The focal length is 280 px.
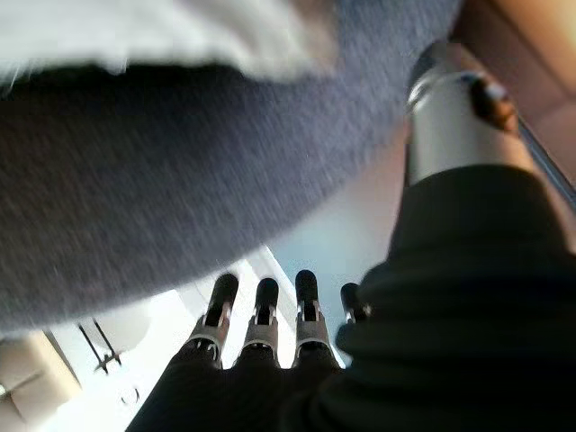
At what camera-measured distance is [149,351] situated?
1.232 metres

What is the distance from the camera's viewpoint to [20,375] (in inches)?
46.66

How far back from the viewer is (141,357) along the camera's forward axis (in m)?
1.223

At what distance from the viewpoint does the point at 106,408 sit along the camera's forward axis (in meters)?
1.202

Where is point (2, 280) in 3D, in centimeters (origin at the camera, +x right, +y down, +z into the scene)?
(-28.4, 5.9, 27.1)

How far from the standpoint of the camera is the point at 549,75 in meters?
0.666

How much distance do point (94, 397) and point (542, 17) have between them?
1.985 m

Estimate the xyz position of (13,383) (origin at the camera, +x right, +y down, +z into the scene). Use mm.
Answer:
(-1194, 709, 1174)

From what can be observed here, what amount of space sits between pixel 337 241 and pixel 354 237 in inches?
1.66

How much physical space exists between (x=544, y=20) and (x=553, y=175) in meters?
0.375

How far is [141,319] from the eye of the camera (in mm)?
1227

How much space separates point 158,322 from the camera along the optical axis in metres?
1.259

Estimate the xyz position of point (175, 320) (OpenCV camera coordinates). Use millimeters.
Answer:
(-521, 464, 1279)

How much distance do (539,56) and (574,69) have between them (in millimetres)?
80

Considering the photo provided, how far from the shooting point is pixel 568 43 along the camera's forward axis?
1.997 ft

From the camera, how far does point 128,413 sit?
3.891 feet

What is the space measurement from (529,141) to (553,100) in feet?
0.351
